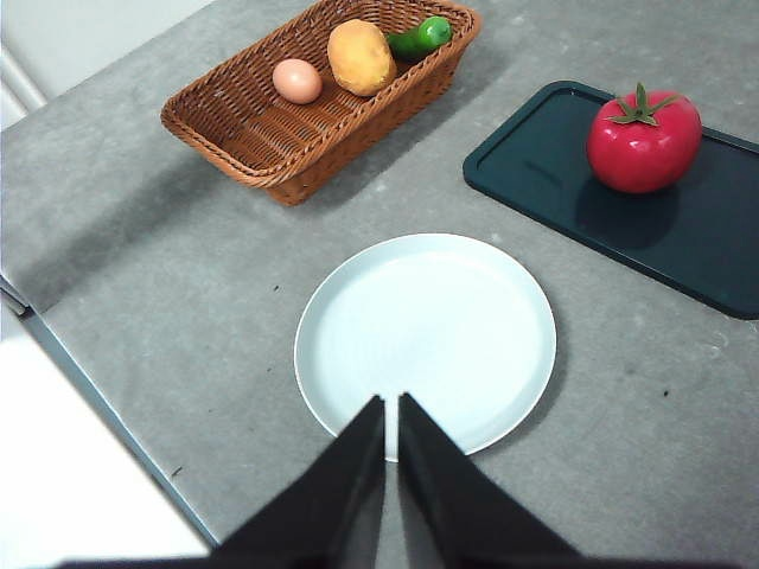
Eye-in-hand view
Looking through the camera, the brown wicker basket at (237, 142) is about 22.5 in away.
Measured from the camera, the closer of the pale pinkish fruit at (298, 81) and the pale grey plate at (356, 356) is the pale grey plate.
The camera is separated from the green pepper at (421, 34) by 20.2 in.
